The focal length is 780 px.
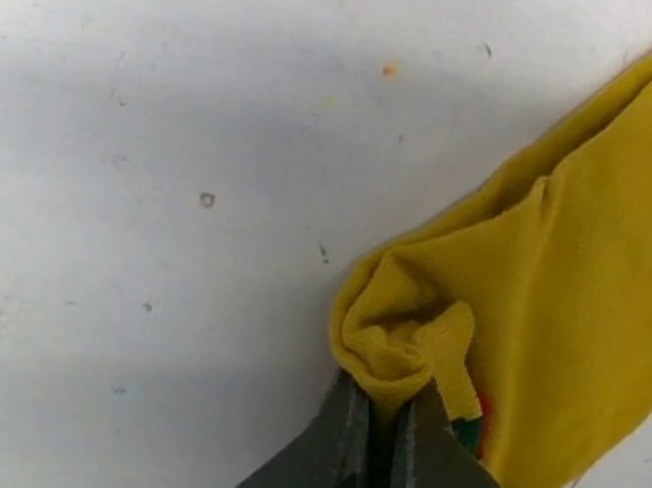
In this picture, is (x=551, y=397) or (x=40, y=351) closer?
(x=40, y=351)

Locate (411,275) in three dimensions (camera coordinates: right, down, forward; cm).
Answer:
(1.8, 0.7, 16.0)

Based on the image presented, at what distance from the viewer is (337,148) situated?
0.156 meters

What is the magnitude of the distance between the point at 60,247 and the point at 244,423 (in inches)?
1.98

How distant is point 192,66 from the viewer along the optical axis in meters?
0.144

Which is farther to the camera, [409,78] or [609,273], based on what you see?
[609,273]

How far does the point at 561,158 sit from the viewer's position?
171 millimetres

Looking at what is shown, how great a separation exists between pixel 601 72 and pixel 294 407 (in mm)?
100

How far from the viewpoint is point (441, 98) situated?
0.160m

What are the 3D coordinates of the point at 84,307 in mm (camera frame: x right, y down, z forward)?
(-43, 12, 147)

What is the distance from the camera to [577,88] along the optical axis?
17.0cm

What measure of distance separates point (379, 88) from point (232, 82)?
29 mm

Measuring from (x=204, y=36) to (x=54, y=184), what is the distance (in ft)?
0.119

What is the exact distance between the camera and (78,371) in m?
0.149

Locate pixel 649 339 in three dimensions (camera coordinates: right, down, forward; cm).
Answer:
(8.1, 2.4, 18.7)

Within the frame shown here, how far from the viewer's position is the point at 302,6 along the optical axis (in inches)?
5.80

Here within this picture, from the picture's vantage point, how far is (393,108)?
0.158 metres

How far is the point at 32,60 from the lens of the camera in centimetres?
13.5

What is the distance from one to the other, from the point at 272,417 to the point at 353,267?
0.036 metres
